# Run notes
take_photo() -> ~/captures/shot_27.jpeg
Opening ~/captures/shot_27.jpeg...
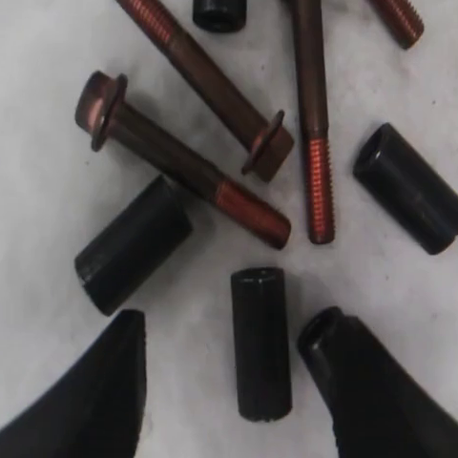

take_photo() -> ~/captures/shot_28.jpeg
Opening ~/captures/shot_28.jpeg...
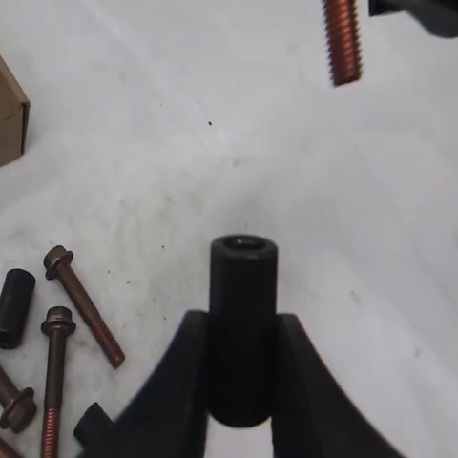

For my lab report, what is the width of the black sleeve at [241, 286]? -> ~15 millimetres
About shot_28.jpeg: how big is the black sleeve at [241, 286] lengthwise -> ~43 millimetres
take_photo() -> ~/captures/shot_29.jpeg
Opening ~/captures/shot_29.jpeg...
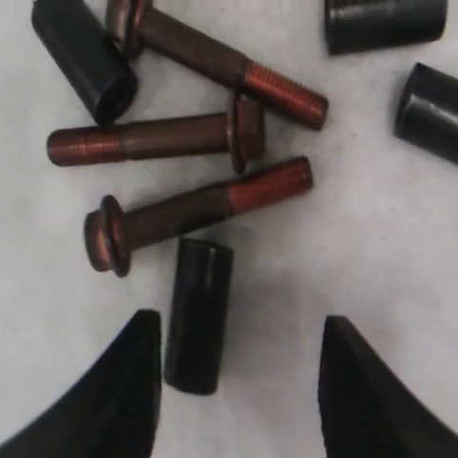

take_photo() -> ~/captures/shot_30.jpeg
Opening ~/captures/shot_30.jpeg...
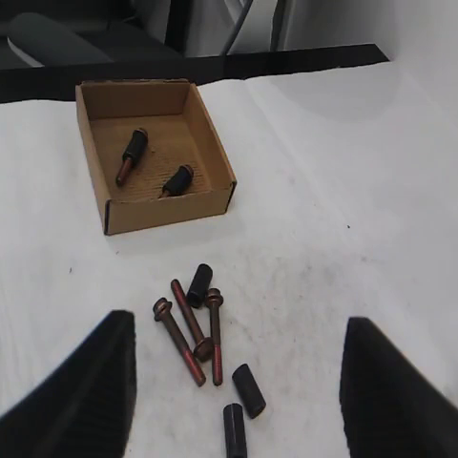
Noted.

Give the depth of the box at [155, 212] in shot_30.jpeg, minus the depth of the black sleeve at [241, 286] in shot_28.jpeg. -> 331 millimetres
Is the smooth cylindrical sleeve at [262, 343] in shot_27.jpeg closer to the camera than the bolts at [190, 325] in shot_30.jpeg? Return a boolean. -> True
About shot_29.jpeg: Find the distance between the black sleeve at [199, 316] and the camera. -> ~139 millimetres
